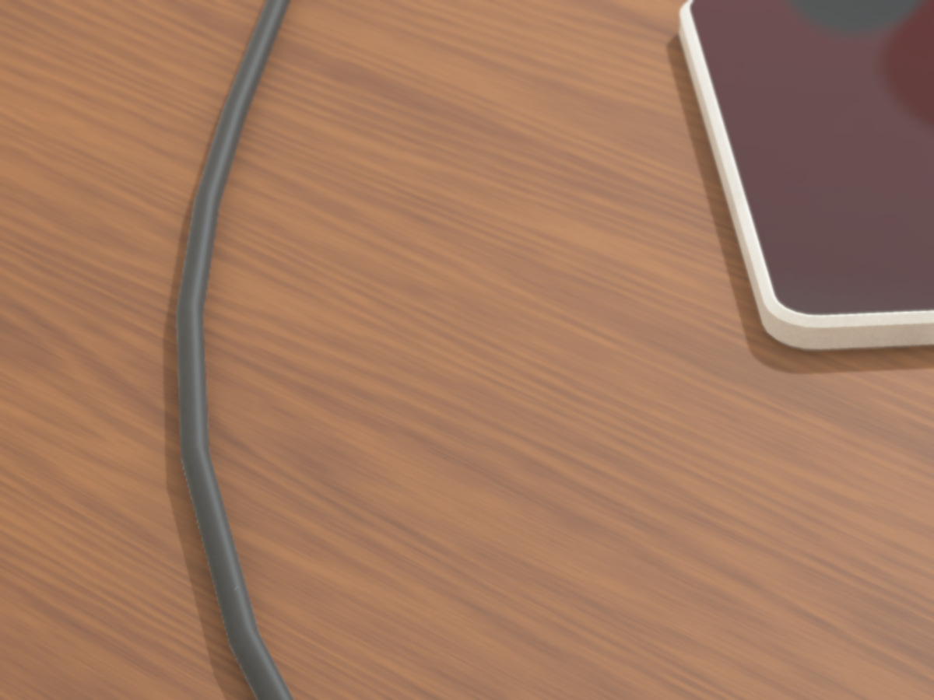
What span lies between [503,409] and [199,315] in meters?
0.065

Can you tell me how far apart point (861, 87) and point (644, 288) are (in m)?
0.087

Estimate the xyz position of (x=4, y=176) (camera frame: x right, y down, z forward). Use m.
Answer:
(-0.100, -0.037, 0.609)

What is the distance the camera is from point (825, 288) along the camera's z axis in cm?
55.4

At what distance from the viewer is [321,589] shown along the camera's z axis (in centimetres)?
48.9

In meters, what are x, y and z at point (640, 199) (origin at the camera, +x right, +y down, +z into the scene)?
(0.037, -0.032, 0.599)

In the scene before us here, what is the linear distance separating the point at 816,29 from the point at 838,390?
0.135 m

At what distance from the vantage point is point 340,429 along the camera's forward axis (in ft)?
1.736

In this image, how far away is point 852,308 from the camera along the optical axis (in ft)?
1.798

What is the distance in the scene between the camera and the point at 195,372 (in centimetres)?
53.6

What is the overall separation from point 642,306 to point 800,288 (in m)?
0.032

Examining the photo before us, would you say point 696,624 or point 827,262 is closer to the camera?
point 696,624

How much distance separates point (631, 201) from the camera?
1.963 feet

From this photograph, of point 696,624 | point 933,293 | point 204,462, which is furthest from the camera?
point 933,293

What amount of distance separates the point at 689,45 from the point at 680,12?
1.7cm

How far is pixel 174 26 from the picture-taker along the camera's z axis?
0.668m

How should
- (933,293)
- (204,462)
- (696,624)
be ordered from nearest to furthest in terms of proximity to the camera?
(696,624)
(204,462)
(933,293)

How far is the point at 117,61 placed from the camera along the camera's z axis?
65.3cm

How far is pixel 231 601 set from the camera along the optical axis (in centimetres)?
47.8

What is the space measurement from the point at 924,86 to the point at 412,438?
16.5 cm

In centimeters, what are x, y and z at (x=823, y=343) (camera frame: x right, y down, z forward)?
(6.9, -0.1, 54.8)

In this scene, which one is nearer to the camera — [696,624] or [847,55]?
[696,624]
